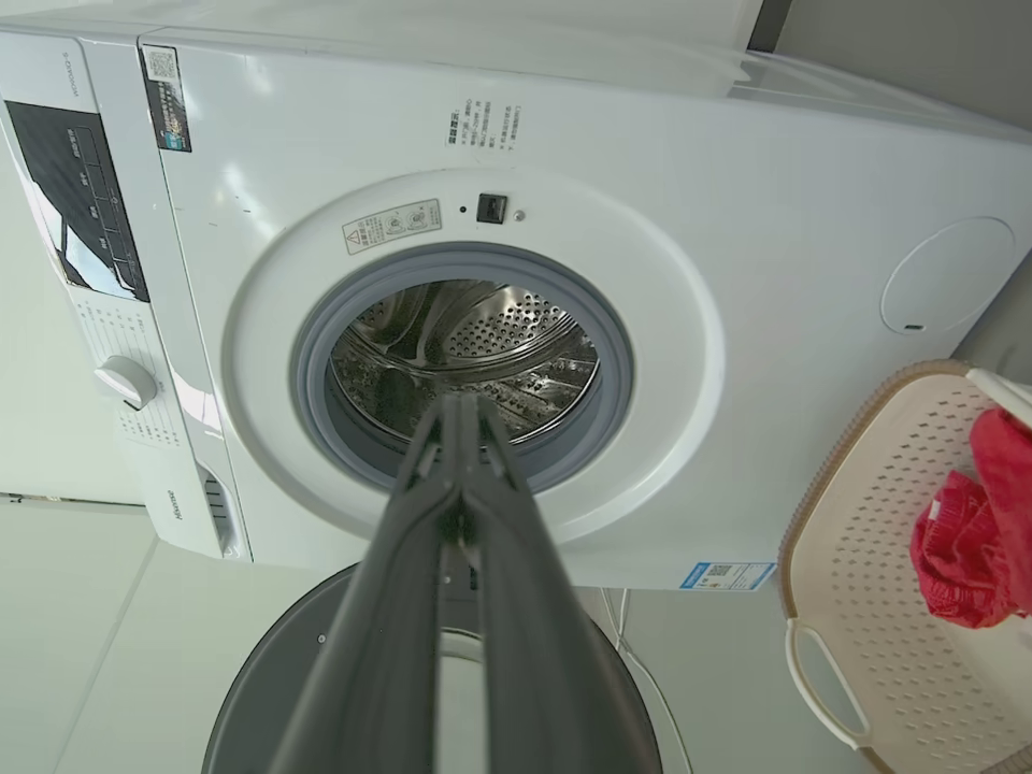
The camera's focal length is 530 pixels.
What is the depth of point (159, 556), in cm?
142.9
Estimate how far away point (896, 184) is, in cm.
38.7
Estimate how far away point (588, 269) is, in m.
0.452
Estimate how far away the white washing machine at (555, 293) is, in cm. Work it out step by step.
Actual size ≈ 79.9 cm
Opposite edges: (54, 266), (976, 317)
Size in pixels = √((976 − 54)² + (317 − 266)²) = 923 px
Depth = focal length × actual size ÷ size in pixels = 530 × 79.9 ÷ 923 = 45.9 cm
